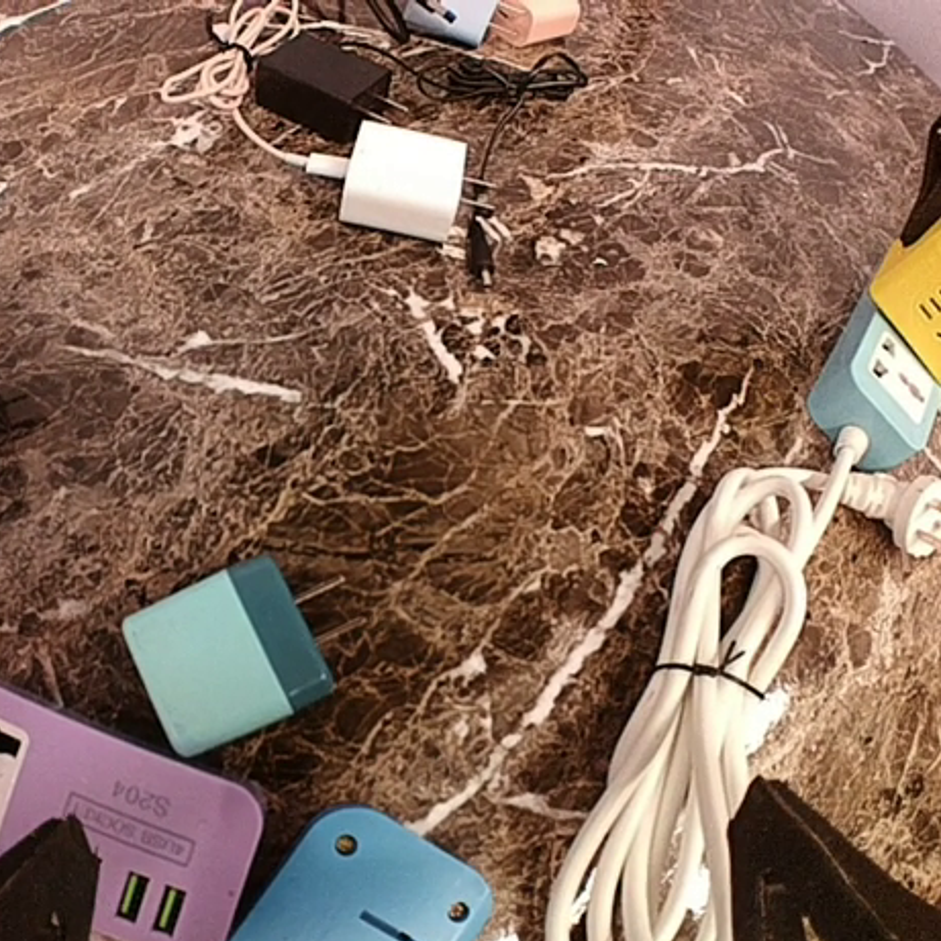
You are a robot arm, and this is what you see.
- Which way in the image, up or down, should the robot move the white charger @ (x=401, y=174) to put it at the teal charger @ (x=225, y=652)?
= down
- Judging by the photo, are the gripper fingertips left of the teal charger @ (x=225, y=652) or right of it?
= right
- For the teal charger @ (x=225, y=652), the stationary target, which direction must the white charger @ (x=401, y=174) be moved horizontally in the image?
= left
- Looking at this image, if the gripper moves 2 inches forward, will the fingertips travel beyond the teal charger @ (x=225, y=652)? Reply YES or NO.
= NO
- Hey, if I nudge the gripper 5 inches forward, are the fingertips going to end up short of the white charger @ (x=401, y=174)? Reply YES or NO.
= YES
